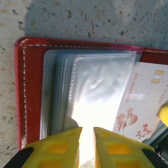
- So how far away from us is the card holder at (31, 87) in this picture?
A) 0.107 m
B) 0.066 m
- B
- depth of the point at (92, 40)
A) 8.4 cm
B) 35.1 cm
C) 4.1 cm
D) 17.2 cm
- A
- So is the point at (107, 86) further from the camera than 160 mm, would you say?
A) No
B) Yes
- A
